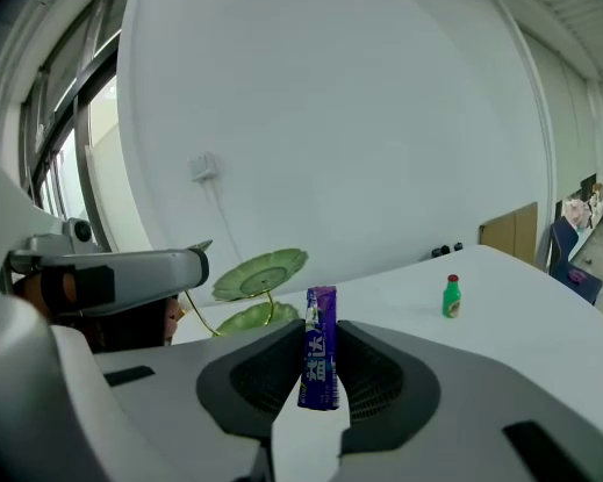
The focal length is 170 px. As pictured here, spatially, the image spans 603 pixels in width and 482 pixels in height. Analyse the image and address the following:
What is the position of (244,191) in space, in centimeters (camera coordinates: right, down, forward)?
(-20.1, -17.4, 59.6)

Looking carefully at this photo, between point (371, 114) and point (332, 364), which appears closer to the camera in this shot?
point (332, 364)

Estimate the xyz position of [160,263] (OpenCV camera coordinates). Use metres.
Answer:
(-0.077, 0.012, 0.084)

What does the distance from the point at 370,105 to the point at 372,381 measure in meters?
0.70

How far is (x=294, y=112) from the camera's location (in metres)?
0.51

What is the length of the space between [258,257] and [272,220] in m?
0.21

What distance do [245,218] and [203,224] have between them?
17.3 cm

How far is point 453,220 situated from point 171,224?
1.17m

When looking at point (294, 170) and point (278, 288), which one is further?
point (278, 288)

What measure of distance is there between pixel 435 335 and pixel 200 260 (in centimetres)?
38.4

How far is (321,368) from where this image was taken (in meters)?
0.09

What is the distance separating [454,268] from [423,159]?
41.1 cm

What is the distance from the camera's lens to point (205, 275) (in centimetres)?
10.7

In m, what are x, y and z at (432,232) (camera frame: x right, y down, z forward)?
(0.535, -0.033, 0.600)

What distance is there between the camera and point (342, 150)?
21.12 inches

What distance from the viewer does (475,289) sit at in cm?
28.7

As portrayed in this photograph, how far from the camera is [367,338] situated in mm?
74

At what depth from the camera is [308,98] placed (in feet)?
1.60

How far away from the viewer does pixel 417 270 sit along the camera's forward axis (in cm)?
44.7

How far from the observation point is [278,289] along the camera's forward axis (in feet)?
2.27
